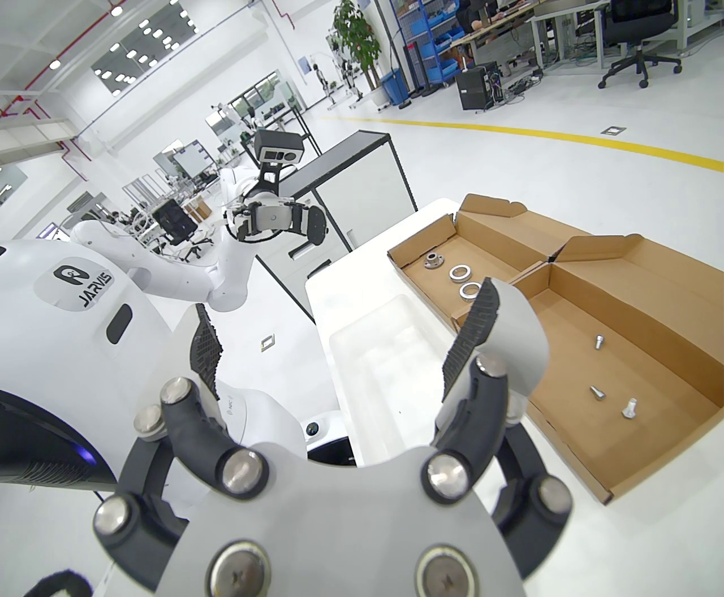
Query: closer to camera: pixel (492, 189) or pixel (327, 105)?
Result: pixel (492, 189)
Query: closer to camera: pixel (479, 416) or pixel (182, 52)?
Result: pixel (479, 416)
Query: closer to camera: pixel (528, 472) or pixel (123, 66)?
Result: pixel (528, 472)
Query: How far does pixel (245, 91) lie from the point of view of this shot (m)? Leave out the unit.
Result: 5.17
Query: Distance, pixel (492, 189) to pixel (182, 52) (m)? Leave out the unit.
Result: 6.11
